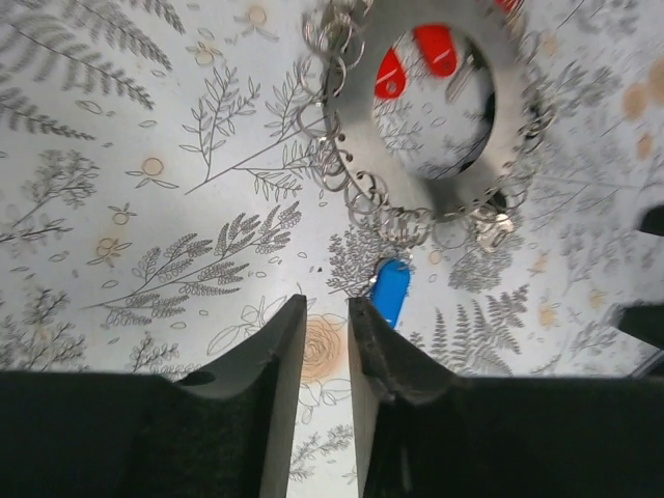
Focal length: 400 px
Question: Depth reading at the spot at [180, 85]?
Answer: Around 18.4 centimetres

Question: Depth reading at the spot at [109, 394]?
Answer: Around 3.3 centimetres

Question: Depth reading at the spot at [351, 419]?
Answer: Around 25.0 centimetres

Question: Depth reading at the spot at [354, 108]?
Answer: Around 21.8 centimetres

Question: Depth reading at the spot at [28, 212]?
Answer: Around 16.8 centimetres

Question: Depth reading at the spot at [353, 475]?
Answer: Around 25.7 centimetres

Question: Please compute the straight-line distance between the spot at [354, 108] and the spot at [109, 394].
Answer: Around 20.8 centimetres

